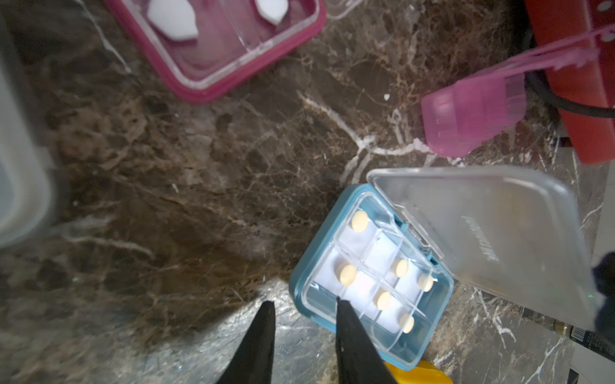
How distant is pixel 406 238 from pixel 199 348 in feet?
0.380

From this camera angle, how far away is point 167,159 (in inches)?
3.24

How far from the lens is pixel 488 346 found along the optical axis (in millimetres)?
230

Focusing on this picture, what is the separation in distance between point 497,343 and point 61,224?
0.372 meters

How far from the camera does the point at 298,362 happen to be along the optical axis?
0.121 metres

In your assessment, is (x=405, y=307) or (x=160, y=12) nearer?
(x=160, y=12)

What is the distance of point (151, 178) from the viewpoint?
81 millimetres

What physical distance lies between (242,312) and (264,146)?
75 mm

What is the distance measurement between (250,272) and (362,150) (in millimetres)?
86

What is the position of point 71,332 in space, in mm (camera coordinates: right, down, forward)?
(-82, 46, 76)

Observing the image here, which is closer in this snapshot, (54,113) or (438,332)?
(54,113)

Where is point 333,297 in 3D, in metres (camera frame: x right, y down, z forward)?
(0.016, 0.054, 0.118)

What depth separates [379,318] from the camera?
0.139 m

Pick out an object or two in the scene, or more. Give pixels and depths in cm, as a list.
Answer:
- dark brown marbled stone desk (186, 173): 8.6 cm
- blue rectangular plastic pillbox (369, 278): 13.1 cm

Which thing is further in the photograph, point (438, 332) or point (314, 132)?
point (438, 332)

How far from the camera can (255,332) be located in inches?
2.94

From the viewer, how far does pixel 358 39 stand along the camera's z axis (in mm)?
113

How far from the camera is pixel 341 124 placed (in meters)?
0.115
